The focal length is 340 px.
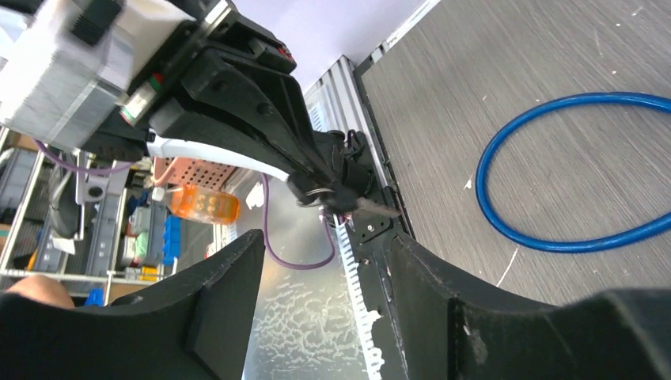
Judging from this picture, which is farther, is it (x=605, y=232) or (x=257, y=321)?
(x=257, y=321)

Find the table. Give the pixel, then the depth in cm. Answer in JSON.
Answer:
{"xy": [555, 64], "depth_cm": 40.5}

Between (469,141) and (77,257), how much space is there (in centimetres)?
378.0

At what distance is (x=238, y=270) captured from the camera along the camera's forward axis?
10.6 cm

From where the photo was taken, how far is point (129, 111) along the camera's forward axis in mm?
165

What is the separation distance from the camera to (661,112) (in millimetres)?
322

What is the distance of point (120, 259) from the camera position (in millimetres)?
3440

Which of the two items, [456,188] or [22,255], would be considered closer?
[456,188]

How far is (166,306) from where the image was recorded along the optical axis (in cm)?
6.4

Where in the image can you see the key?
(378,208)

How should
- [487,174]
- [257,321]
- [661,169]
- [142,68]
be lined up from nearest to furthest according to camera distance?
1. [142,68]
2. [661,169]
3. [487,174]
4. [257,321]

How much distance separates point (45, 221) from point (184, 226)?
47.09 inches

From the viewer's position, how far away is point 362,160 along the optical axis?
595 mm

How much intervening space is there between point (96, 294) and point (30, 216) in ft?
3.030

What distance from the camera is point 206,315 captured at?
7.9cm

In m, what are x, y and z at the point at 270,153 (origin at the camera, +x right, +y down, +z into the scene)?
(-0.038, -0.025, 0.212)

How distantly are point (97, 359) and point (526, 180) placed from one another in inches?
17.23

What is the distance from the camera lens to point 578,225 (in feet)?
1.144

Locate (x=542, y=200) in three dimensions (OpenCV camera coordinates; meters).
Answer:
(0.236, 0.007, 0.379)
